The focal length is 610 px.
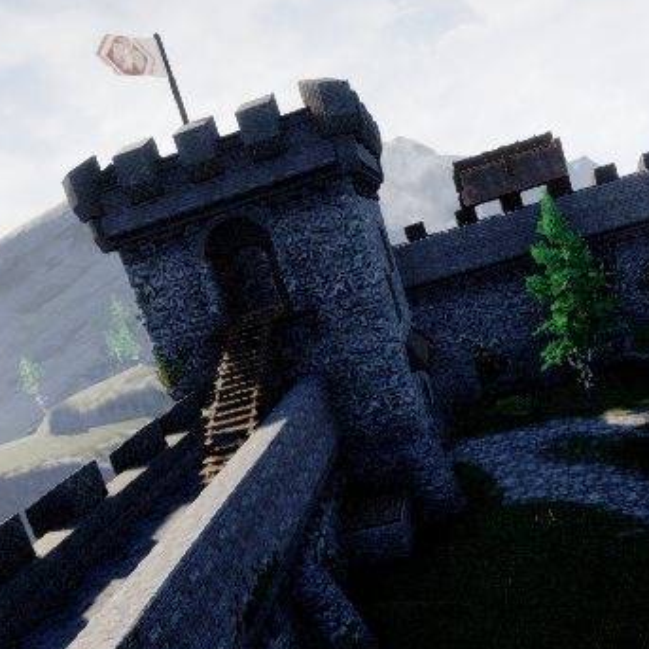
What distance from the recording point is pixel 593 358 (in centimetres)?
3593

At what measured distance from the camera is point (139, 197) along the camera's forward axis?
938 inches

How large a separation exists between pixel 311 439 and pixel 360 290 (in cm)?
653

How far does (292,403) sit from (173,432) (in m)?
4.57

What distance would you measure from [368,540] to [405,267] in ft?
63.0

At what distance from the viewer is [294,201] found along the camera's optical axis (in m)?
23.5

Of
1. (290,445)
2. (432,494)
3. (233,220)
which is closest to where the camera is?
(290,445)

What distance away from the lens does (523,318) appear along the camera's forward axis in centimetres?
3634

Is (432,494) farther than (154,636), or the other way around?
(432,494)

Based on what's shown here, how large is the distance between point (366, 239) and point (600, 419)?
46.6 ft

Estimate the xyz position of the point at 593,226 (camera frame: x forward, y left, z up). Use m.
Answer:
(34.22, -15.56, 5.65)

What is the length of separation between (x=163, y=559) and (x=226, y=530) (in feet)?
5.93

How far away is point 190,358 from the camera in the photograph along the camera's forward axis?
83.5ft

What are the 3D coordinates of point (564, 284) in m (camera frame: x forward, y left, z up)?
(28.62, -11.65, 1.89)

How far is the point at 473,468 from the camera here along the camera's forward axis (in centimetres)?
2691

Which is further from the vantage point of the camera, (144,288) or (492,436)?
(492,436)

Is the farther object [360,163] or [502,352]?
[502,352]

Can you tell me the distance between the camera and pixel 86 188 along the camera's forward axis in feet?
79.4

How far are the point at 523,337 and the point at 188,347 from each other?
69.0 ft

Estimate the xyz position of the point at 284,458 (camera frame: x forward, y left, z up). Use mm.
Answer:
(17229, 1094, -3849)

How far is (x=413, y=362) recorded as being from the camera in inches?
1016

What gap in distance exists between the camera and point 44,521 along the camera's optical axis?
15.3 meters

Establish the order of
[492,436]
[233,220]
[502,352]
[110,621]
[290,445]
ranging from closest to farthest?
[110,621] < [290,445] < [233,220] < [492,436] < [502,352]
